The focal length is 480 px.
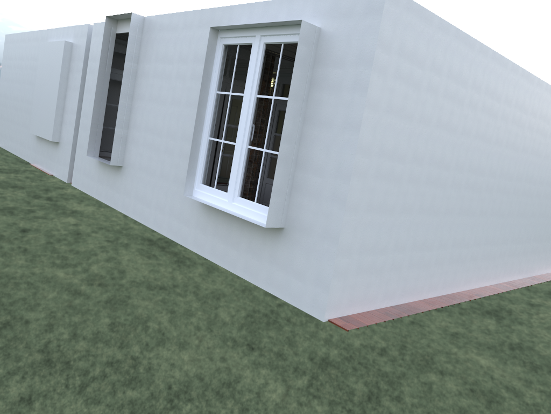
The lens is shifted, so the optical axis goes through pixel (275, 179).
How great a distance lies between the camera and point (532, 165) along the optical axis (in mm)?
7111

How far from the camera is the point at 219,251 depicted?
218 inches

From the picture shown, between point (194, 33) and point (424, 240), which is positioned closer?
point (424, 240)

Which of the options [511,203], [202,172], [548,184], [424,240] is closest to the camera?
[424,240]

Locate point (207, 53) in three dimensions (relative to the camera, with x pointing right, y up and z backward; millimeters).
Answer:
(-786, 1472, -5547)

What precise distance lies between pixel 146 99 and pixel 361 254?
4.15 m

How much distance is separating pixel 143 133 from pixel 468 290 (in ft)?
16.6

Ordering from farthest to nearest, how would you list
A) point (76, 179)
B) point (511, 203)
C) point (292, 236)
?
point (76, 179), point (511, 203), point (292, 236)

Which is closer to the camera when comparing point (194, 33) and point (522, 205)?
point (194, 33)

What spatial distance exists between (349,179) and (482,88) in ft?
8.09

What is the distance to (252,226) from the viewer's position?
515 cm

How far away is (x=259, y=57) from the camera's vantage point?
506 cm

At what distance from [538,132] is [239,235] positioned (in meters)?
4.81

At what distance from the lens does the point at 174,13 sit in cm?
662

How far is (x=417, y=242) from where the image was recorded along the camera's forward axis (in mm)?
5224

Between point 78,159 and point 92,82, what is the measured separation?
4.70ft

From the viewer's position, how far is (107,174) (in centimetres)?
786

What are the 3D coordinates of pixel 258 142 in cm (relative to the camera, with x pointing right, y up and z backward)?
(-26, 58, -728)

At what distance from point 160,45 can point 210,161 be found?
5.99 feet

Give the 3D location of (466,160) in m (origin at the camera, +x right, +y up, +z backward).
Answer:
(2.26, 0.24, -5.64)

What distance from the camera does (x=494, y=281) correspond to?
6.94 m

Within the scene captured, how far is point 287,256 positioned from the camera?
15.5 ft

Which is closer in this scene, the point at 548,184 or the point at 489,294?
the point at 489,294
